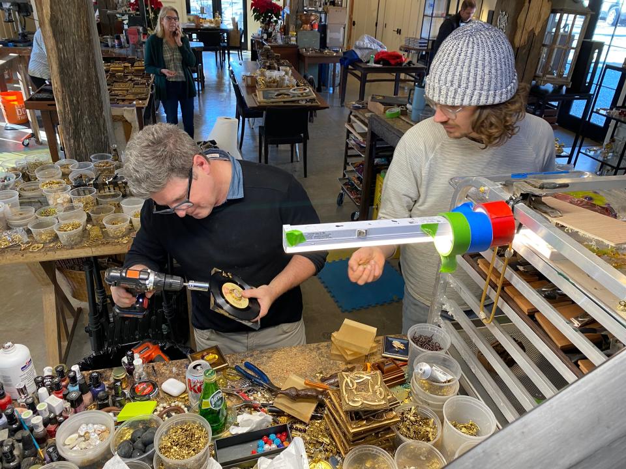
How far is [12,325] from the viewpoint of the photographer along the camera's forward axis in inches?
141

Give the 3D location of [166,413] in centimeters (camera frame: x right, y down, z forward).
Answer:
(-52, 64, 156)

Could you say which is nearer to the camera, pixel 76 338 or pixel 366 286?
pixel 76 338

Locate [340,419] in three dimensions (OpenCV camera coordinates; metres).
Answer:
(0.09, 0.57, 1.36)

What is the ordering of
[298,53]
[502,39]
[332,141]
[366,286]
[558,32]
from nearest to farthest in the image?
[502,39] → [366,286] → [558,32] → [332,141] → [298,53]

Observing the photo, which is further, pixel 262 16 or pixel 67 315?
pixel 262 16

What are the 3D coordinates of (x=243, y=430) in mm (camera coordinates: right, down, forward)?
(-231, 653, 1461)

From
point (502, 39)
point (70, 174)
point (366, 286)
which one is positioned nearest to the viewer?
point (502, 39)

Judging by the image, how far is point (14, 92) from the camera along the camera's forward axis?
780 cm

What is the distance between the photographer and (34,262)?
2807 mm

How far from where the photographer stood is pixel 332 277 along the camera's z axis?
4.38 metres

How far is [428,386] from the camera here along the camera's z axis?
4.81ft

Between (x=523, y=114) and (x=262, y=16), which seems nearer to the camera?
(x=523, y=114)

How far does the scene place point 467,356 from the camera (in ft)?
4.91

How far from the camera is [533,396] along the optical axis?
138cm

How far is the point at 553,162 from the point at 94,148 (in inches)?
137

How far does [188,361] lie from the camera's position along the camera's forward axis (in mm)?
1798

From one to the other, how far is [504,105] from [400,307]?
2.58 metres

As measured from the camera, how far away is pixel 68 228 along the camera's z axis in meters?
2.71

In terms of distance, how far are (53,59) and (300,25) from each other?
8863 millimetres

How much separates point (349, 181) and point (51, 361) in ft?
12.1

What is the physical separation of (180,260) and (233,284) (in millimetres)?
419

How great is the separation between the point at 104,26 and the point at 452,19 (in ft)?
27.1
